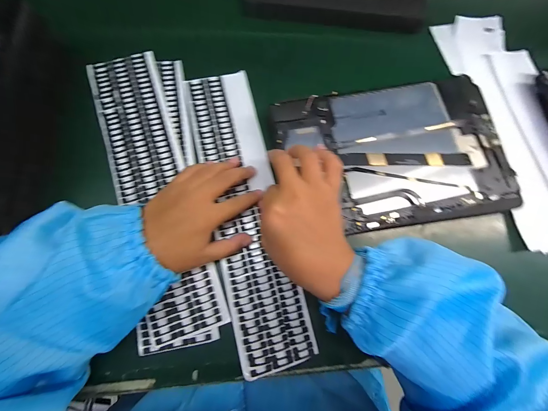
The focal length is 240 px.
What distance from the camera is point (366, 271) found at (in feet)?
0.59

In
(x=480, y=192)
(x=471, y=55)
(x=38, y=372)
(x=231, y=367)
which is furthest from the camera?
(x=471, y=55)

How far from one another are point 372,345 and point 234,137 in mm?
233

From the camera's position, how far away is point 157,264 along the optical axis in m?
0.19

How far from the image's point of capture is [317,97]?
10.18 inches

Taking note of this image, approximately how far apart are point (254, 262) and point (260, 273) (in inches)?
0.47

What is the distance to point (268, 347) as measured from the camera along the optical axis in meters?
0.22

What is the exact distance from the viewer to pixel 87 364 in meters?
0.20

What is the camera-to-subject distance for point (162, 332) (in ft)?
0.72

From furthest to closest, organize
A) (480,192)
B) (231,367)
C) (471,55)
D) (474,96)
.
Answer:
(471,55) → (474,96) → (480,192) → (231,367)

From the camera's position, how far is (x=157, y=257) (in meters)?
0.19

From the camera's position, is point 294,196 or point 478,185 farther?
point 478,185

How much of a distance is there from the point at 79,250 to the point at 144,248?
4.0 centimetres

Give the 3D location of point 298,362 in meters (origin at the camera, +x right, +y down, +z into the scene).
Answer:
(0.022, 0.147, 0.223)

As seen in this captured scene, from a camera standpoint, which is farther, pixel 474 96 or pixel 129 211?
pixel 474 96

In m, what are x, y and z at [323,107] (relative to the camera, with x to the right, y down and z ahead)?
(0.053, -0.105, 0.255)

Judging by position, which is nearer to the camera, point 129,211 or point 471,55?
point 129,211

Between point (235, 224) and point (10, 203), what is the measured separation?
0.673 feet

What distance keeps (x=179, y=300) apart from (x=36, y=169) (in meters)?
0.20

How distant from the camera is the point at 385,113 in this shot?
0.26m

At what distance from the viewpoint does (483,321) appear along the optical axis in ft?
0.53

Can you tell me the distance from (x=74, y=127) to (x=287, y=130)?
290 mm

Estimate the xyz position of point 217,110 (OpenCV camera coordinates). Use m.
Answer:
(-0.065, -0.110, 0.276)
